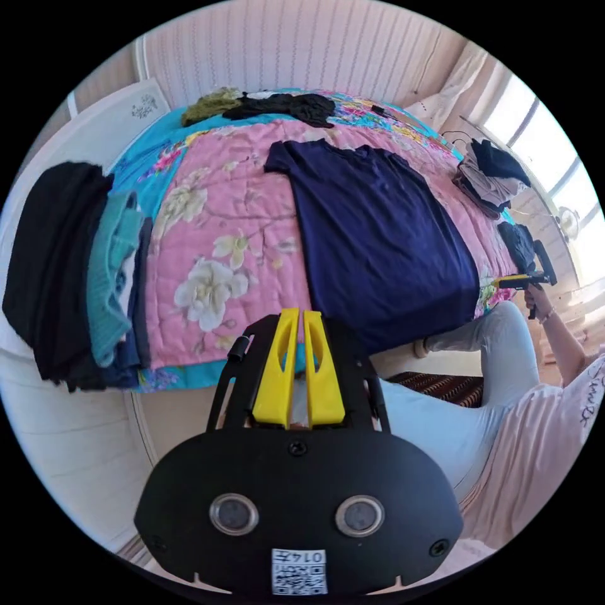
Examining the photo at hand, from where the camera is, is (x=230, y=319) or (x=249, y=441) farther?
(x=230, y=319)

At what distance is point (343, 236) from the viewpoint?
0.348 metres

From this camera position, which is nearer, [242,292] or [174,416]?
[242,292]

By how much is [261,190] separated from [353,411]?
461 millimetres

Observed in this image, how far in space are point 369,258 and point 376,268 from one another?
2.6cm

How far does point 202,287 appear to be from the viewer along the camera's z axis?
29.3cm

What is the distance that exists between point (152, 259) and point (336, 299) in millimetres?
403

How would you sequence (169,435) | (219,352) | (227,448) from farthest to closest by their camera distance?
(169,435) > (219,352) > (227,448)

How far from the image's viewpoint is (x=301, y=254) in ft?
1.089

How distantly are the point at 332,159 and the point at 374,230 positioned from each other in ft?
1.013

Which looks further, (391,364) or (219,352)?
(391,364)

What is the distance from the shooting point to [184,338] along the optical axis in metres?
0.278

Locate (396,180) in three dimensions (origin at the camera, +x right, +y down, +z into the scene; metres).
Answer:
(0.300, -0.421, 0.447)

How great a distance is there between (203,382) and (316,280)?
31.1cm

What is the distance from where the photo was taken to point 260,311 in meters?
0.299

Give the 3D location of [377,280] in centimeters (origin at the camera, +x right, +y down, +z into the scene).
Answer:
(14.6, -5.7, 33.9)

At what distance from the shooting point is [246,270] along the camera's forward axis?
307 mm

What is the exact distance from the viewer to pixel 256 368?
0.254 feet

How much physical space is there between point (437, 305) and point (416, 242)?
6.39 inches

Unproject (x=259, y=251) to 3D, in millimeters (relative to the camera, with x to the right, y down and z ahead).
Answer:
(-87, -108, 319)

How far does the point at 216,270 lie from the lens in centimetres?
30.0

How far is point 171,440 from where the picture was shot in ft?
2.429

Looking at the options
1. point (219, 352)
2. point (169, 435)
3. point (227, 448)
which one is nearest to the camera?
point (227, 448)
